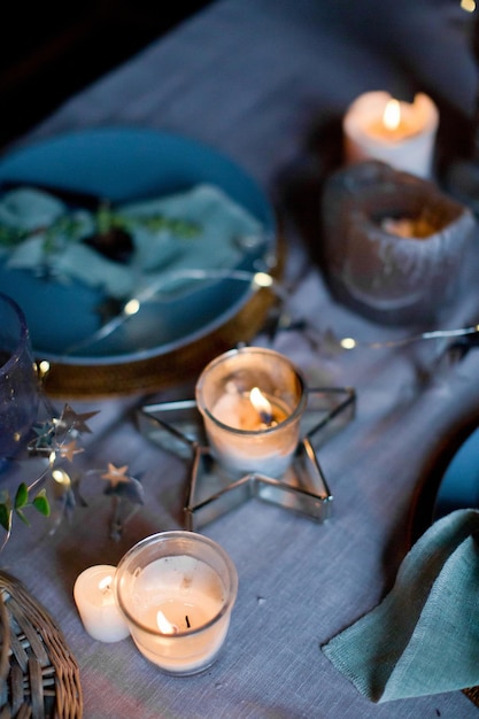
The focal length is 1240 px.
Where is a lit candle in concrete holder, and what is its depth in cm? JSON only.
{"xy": [393, 244], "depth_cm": 78.8}
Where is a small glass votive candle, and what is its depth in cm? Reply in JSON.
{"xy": [177, 598], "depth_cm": 67.4}
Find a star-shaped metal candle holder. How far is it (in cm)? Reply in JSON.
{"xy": [260, 486], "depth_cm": 74.1}
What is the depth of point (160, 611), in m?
0.66
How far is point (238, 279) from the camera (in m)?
0.86
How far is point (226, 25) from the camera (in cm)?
110.0
